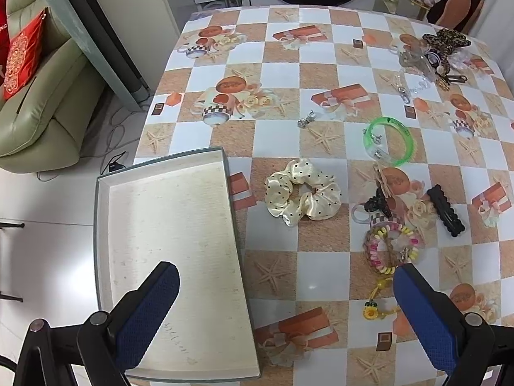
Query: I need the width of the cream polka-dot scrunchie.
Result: Width-wise, the cream polka-dot scrunchie comes in at 0.095m.
